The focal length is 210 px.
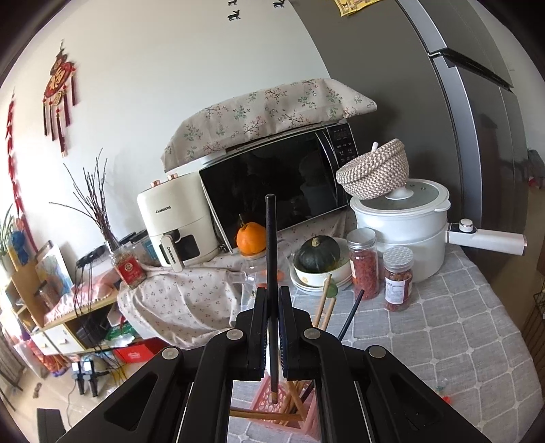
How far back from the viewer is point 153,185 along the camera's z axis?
1.925 feet

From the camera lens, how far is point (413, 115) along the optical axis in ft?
1.405

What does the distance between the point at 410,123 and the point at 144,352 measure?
1413 millimetres

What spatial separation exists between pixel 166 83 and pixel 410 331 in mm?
1152

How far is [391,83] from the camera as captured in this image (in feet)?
1.408

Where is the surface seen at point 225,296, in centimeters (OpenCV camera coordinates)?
(-15.2, 17.6, 62.6)

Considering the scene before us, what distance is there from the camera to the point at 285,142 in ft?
1.664

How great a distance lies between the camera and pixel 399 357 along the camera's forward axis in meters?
0.259

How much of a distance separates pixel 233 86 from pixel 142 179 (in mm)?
554

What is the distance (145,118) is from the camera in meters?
0.666

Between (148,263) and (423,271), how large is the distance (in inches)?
33.65

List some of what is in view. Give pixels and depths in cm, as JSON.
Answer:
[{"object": "black chopstick", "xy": [271, 245], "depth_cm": 10.8}, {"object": "pink holder", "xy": [262, 400], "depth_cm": 20.3}]

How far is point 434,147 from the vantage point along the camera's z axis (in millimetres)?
412

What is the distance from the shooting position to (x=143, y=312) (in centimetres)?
59.7

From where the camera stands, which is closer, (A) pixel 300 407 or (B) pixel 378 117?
(A) pixel 300 407

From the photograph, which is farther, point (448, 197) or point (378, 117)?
point (378, 117)

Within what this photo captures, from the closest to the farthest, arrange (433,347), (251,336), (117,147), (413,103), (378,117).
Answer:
1. (251,336)
2. (433,347)
3. (413,103)
4. (378,117)
5. (117,147)

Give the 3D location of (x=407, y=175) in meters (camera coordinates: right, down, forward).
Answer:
(0.274, -0.132, 0.353)
